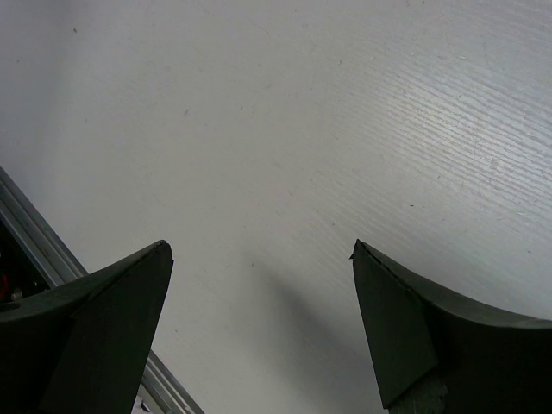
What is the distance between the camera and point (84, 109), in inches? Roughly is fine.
About 14 in.

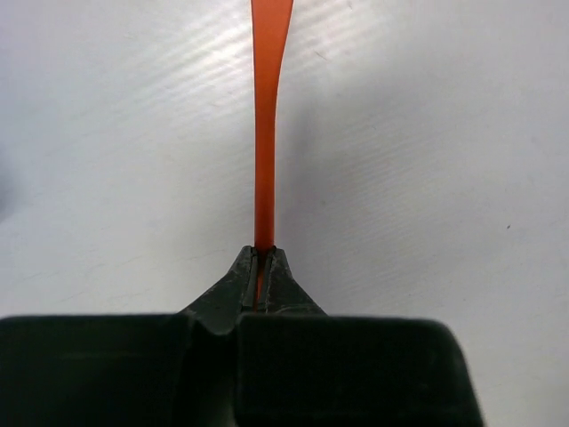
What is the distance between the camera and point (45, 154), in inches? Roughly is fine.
About 7 in.

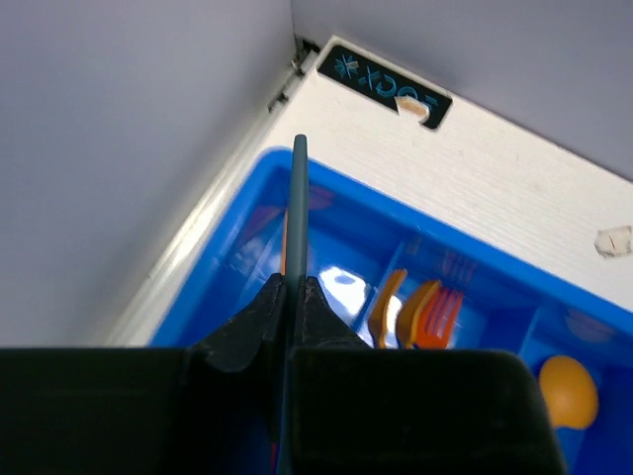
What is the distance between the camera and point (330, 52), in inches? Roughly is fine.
About 13 in.

